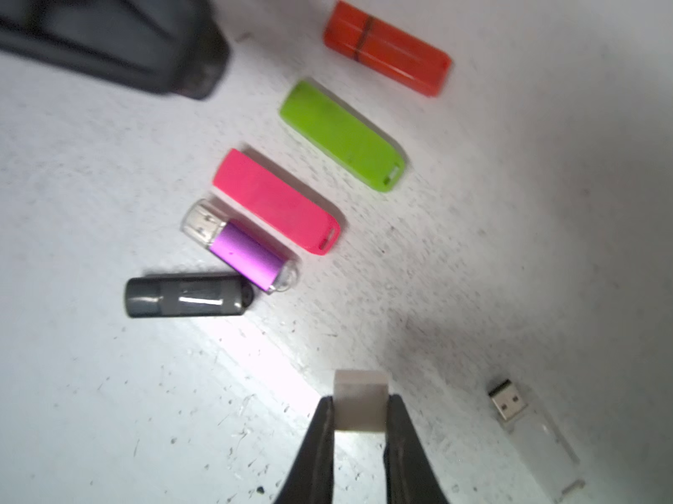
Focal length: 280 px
Measured from the camera, the farther of the white table @ (89,393) and the spot at (513,398) is the white table @ (89,393).
As the crow flies, the spot at (513,398) to the white table @ (89,393) is 197 millimetres.
The depth of the white usb drive @ (531,436) is 126 millimetres.
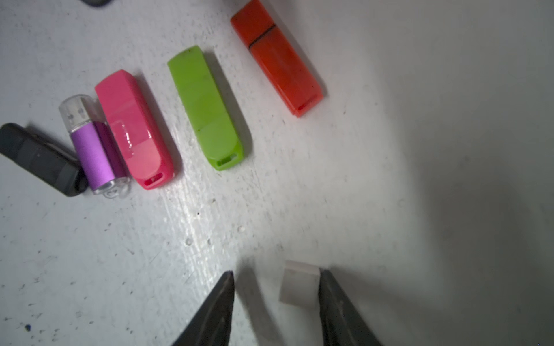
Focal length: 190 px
As the crow flies, the spot at (487,23) to the small white cover @ (299,285) is 143 millimetres.
The depth of the spot at (275,298) is 99 millimetres.
